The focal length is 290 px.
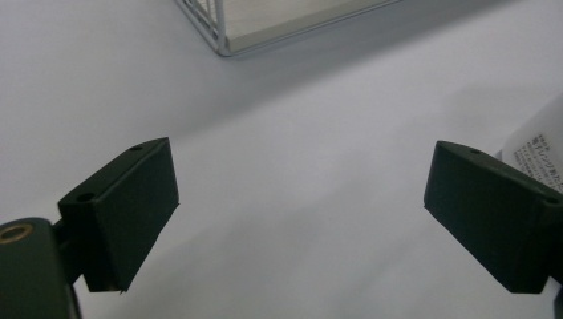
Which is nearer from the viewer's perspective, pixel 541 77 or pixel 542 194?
pixel 542 194

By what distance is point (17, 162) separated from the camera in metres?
0.139

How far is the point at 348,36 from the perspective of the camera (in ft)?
0.692

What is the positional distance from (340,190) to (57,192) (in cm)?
13.4

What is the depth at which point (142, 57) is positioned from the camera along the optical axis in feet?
0.601

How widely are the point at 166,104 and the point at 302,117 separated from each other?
0.256ft

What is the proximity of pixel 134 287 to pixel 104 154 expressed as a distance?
0.069 metres

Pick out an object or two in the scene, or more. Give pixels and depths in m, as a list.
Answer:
- container (538, 140): 0.140 m

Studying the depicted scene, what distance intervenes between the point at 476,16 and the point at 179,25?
0.784 feet

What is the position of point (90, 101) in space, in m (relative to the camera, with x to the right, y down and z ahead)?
(-0.108, -0.033, 0.162)

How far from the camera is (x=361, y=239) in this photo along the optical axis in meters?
0.131

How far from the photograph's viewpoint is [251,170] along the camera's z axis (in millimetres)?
146

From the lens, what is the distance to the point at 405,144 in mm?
163

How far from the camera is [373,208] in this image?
0.140 metres

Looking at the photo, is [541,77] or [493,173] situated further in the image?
[541,77]

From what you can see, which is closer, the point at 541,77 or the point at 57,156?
the point at 57,156

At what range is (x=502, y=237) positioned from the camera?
0.232ft

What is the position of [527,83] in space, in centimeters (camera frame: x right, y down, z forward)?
(17.2, -5.4, 20.0)
